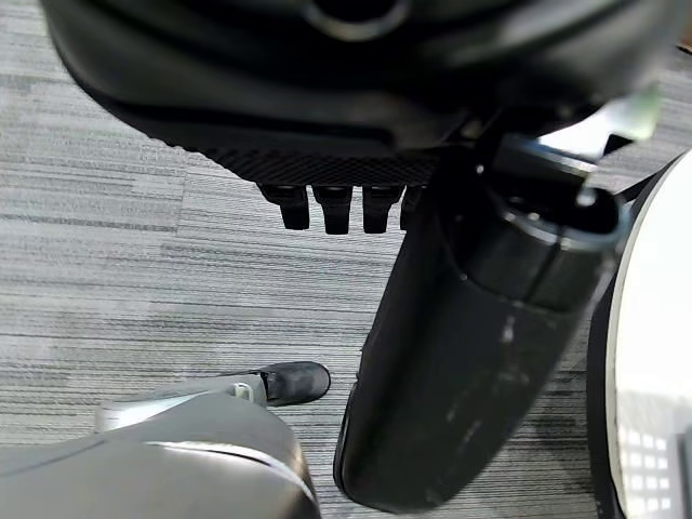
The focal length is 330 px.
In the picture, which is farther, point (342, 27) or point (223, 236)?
point (223, 236)

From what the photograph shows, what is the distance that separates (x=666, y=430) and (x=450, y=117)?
13.12 inches

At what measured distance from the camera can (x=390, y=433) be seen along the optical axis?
0.065m

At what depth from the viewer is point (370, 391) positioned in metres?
0.066

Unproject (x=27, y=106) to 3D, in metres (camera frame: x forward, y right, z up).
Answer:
(0.610, -0.639, 0.317)

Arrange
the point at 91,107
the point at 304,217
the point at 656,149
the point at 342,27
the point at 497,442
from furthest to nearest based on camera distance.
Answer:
the point at 656,149
the point at 91,107
the point at 304,217
the point at 497,442
the point at 342,27

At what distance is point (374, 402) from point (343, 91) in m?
0.055

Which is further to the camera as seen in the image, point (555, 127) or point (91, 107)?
point (91, 107)

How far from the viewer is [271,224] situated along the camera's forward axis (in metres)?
0.623

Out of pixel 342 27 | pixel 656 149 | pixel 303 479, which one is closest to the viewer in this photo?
pixel 342 27

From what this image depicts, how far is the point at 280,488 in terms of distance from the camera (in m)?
0.093

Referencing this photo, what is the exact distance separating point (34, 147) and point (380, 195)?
2.624 feet

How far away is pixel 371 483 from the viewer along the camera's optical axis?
0.075 meters

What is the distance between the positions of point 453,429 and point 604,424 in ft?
0.951

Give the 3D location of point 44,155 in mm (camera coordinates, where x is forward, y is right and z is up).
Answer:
(592, -582, 215)

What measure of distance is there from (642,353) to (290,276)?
1.628ft

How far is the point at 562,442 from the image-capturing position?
0.595 m

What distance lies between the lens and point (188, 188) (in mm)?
617

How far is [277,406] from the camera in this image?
53.5cm

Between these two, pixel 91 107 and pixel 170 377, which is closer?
pixel 170 377

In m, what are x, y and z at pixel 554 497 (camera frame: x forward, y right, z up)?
(0.569, 0.331, -0.391)

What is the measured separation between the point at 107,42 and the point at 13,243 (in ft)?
2.470

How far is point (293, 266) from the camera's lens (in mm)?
608
